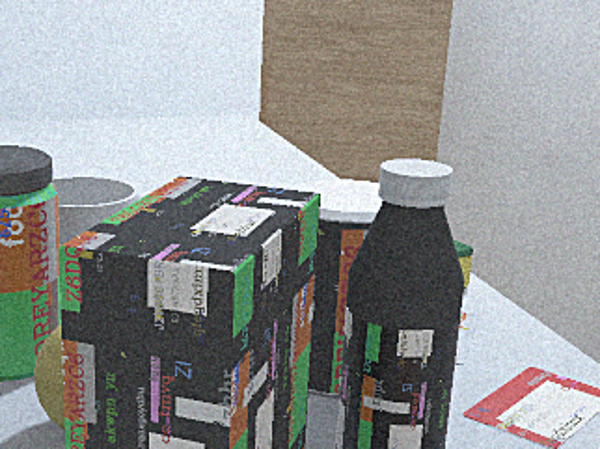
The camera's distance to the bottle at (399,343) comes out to 42 cm.
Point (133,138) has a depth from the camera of 116 cm.
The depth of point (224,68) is 130 cm.
